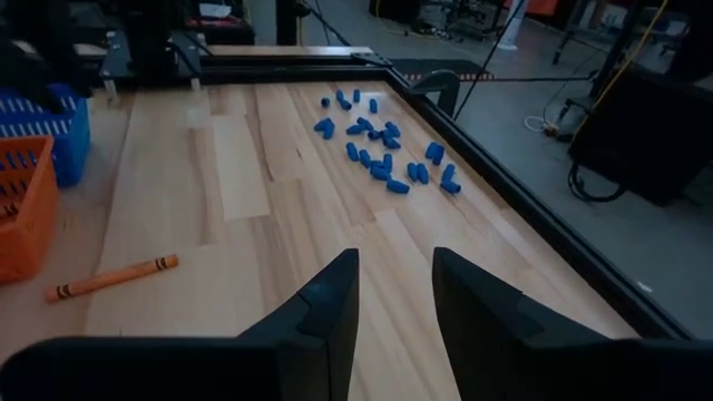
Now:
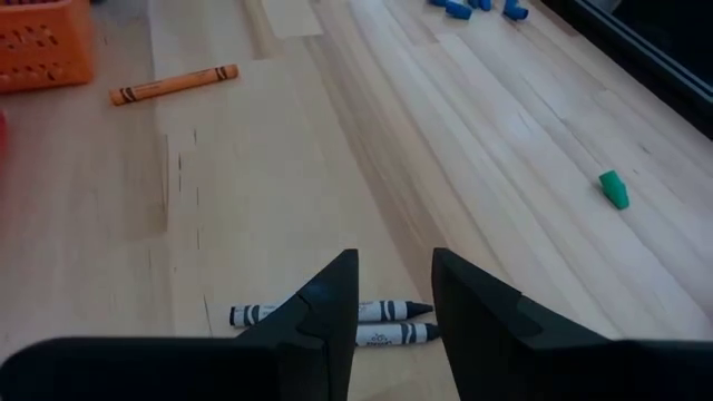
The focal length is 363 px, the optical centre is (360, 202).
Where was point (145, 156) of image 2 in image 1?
hidden
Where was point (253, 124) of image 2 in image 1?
[180, 320]
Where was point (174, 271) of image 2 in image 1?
out of view
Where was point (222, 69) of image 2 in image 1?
[162, 260]
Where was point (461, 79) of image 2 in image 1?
[392, 261]
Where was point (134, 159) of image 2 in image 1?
hidden
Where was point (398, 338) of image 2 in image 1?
out of view
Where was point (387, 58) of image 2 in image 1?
[324, 239]
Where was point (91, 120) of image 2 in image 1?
[21, 321]
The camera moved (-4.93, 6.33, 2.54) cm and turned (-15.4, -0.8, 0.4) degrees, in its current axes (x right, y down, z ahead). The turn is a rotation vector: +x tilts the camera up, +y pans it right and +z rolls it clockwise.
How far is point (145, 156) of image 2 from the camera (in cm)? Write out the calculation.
Match in image 1: hidden, so can't triangulate
Depth ≈ 20.7 cm
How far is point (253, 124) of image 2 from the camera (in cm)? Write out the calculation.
Match in image 1: (180, 320)
Lens distortion: small
Without the rotation = (180, 320) rotated by (15.4, 0.8, -0.4) degrees = (195, 219)
Shift in y = 219 - 124 = 95 px
Pixels from centre = 219 - 202 = 17 px
Depth = (focal length · move down - pixels from centre · move ahead) / shift = (363 · 6.33 - 17 · 2.54) / 95 = (2297.79 - 43.18) / 95 = 2254.61 / 95 = 23.7 cm
